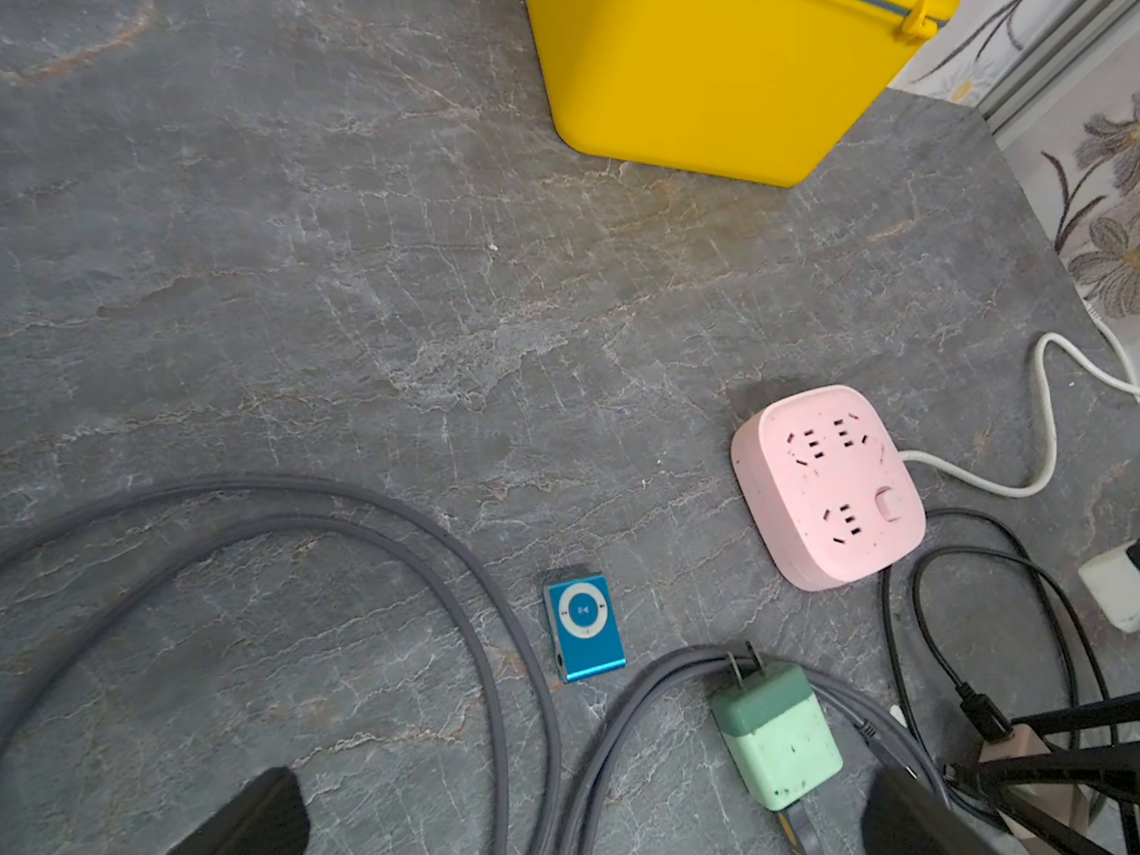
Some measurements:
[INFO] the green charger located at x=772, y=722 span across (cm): 4.4
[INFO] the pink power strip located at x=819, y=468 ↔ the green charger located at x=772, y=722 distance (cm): 12.9
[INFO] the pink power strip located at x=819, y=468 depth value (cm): 31.9
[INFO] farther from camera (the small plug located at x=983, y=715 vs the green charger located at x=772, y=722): small plug
